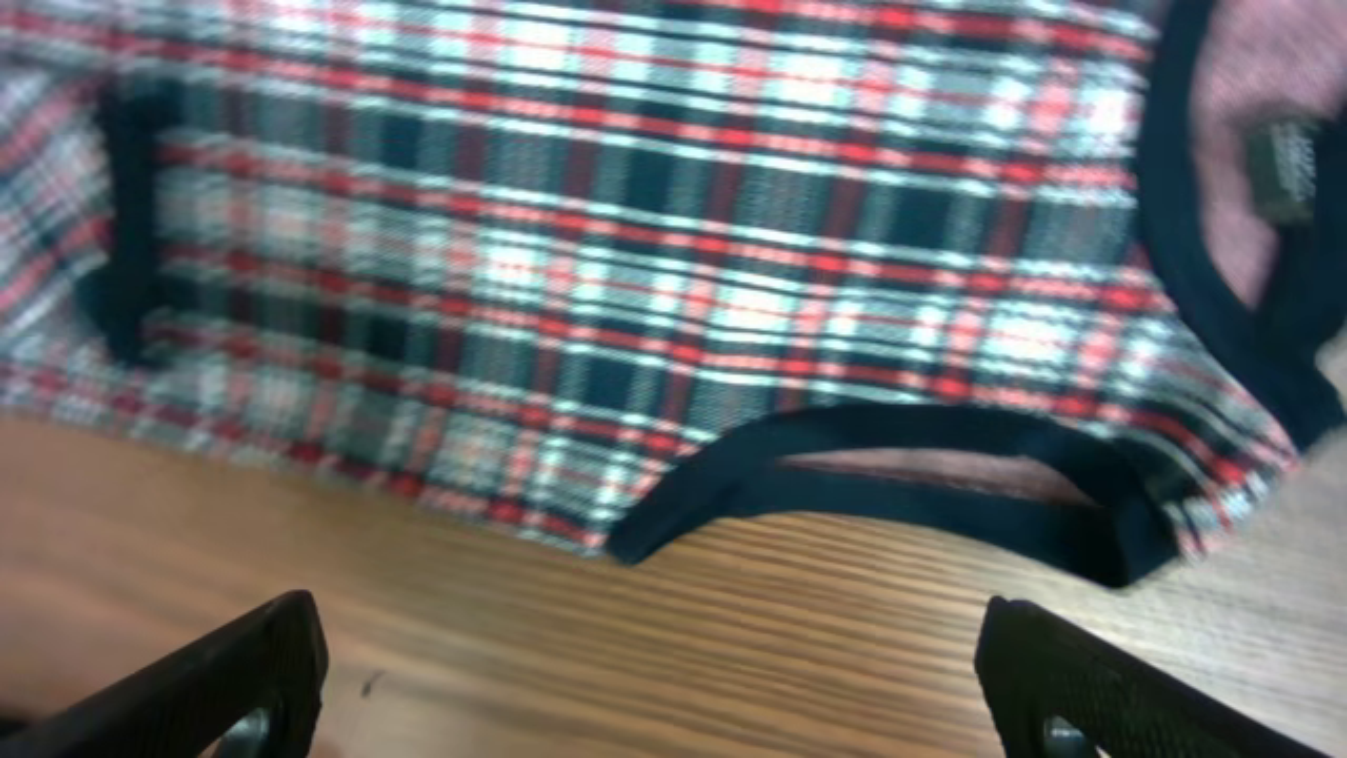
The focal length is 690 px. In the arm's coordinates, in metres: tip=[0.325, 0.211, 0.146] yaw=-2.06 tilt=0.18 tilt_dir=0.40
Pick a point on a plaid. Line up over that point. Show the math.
Plaid: pixel (53, 192)
Where the gripper would land: (730, 342)
Offset right in the image ≈ -0.267 m
Offset up in the image ≈ 0.048 m
Image right, in the arm's axes = (cos(yaw), sin(yaw)) = (cos(-2.06), sin(-2.06)) = (-0.470, -0.883)
Image up, in the arm's axes = (-sin(yaw), cos(yaw)) = (0.883, -0.470)
Move = offset right × image right + offset up × image up = -0.267 × (-0.470, -0.883) + 0.048 × (0.883, -0.470) = (0.168, 0.213) m
New position = tip + move = (0.325, 0.211) + (0.168, 0.213) = (0.493, 0.424) m
Length of the move = √(0.168² + 0.213²) = 0.271 m
Lined up before the move (within 0.02 m)? 0.271 ≥ 0.02, so no
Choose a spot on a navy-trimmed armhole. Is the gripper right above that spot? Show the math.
Navy-trimmed armhole: pixel (1106, 544)
Where the gripper would land: (730, 342)
Offset right in the image ≈ 0.126 m
Offset up in the image ≈ -0.058 m
Image right, in the arm's axes = (cos(yaw), sin(yaw)) = (cos(-2.06), sin(-2.06)) = (-0.470, -0.883)
Image up, in the arm's axes = (-sin(yaw), cos(yaw)) = (0.883, -0.470)
Move = offset right × image right + offset up × image up = 0.126 × (-0.470, -0.883) + (-0.058) × (0.883, -0.470) = (-0.110, -0.084) m
New position = tip + move = (0.325, 0.211) + (-0.110, -0.084) = (0.215, 0.127) m
Length of the move = √((-0.110)² + (-0.084)²) = 0.138 m
Lined up (within 0.02 m)? 0.138 ≥ 0.02, so no
